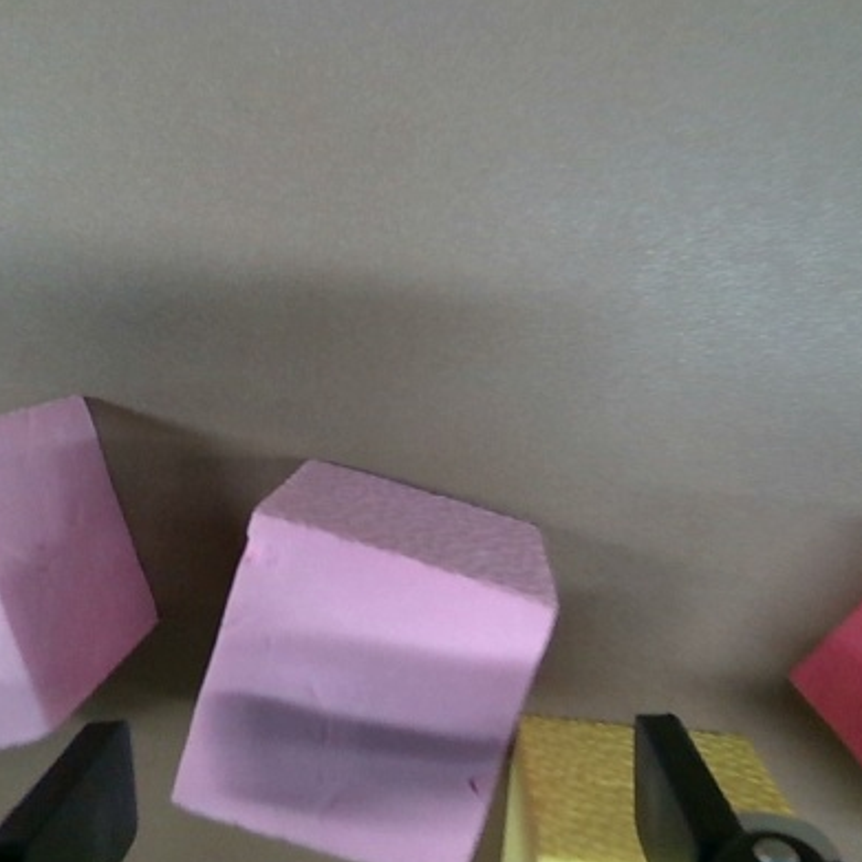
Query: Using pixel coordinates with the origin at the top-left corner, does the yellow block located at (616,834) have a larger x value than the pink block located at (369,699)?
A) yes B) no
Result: A
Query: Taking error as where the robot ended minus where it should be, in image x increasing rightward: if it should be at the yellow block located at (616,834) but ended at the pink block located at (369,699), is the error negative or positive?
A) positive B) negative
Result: B
